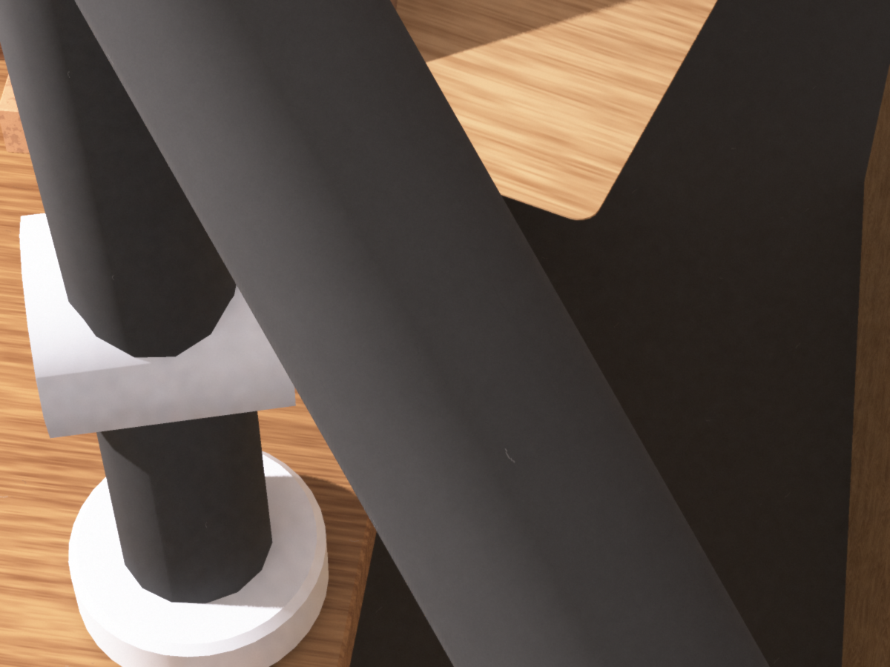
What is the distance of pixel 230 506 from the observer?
0.95 meters

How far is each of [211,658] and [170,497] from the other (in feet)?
0.31

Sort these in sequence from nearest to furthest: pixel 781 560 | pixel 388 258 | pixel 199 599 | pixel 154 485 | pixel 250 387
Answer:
pixel 388 258
pixel 250 387
pixel 154 485
pixel 199 599
pixel 781 560

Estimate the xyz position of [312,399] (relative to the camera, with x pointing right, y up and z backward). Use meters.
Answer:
(-0.032, -0.016, -0.546)

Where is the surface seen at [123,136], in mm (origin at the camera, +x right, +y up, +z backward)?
(-100, 61, -701)

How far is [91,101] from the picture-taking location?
0.68 meters

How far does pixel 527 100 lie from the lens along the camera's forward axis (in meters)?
1.23

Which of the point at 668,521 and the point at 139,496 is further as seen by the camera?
the point at 139,496

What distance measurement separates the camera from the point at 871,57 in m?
2.38

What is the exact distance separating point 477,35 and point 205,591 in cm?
41.1

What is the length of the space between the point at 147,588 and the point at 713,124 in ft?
4.66

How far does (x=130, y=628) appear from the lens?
987 millimetres

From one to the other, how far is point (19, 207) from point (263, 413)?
19.0 centimetres

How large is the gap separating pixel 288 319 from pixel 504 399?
56 millimetres

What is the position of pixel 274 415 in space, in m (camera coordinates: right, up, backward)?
(-0.083, -0.040, -1.101)

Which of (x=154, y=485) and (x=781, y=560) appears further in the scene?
(x=781, y=560)

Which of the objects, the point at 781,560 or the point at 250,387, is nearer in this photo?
the point at 250,387

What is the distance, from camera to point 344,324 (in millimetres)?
530

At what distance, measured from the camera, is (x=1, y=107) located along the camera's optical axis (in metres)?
1.18

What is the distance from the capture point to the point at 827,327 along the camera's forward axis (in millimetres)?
2153

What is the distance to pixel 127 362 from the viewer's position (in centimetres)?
84.5

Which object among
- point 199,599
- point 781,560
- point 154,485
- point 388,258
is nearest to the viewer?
point 388,258

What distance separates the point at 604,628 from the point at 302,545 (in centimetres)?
49.8
